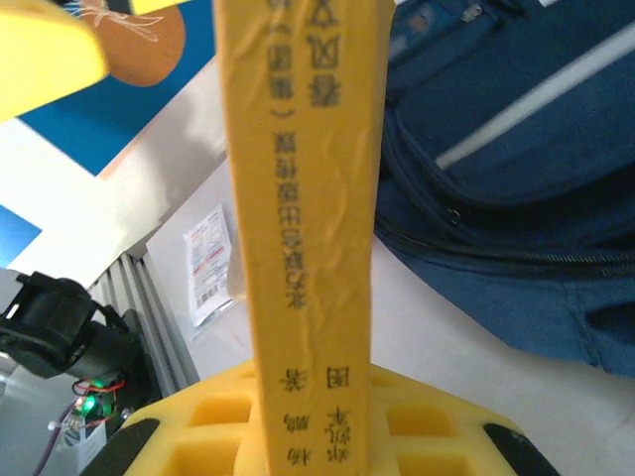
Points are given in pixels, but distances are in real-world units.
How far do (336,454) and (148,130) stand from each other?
0.738 meters

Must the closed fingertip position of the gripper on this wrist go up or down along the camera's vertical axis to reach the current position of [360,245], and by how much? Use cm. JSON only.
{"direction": "up", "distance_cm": 3.3}

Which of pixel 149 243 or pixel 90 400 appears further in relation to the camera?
pixel 149 243

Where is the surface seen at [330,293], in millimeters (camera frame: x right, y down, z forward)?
(2, 7, 46)

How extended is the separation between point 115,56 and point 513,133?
2.105 ft

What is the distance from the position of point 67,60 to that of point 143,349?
42.8 centimetres

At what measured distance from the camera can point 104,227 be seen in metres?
0.704

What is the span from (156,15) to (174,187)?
0.293 metres

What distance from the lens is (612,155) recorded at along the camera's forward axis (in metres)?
0.192

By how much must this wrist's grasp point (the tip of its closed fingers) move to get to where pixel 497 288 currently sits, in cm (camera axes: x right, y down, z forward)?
(9.1, -0.8, 10.3)

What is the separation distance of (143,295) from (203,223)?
5.59 inches

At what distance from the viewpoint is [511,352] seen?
230 millimetres

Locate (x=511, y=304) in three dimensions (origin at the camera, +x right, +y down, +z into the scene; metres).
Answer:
(0.098, 0.034, 0.195)

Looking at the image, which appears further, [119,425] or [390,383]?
[119,425]

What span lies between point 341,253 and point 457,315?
9.64 inches

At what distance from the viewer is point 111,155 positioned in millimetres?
671

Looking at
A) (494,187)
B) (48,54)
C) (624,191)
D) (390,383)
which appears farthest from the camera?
(494,187)

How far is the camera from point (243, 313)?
15.93 inches

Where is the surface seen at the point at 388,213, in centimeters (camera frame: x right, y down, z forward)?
(5.3, -1.8, 28.4)

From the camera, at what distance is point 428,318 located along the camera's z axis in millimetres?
277

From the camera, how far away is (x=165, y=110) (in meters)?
0.693

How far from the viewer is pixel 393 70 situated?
0.353 m

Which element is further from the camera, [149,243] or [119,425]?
[149,243]

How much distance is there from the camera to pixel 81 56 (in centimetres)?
10.4

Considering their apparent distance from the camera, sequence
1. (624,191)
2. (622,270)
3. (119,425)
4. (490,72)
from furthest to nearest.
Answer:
1. (119,425)
2. (490,72)
3. (624,191)
4. (622,270)

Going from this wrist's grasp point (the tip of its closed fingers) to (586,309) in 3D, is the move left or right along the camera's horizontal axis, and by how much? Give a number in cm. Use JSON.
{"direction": "right", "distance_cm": 11.7}

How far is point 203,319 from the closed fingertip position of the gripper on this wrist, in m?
0.364
